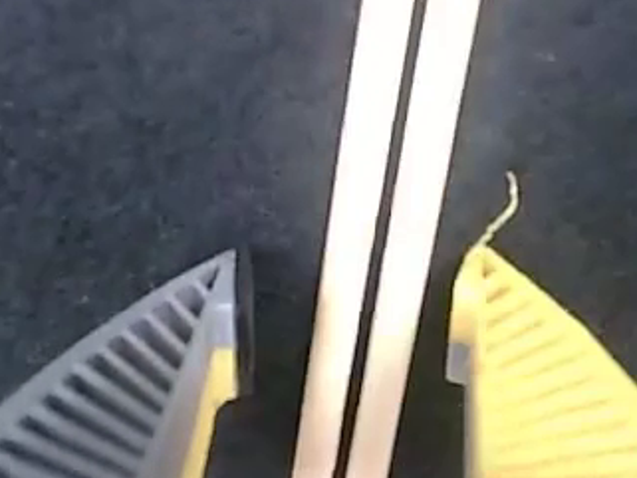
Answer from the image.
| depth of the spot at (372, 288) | 5 in |
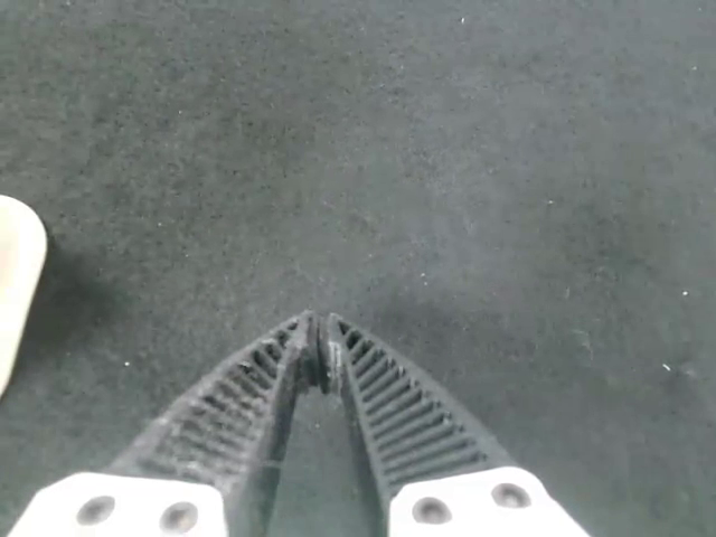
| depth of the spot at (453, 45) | 8 in |
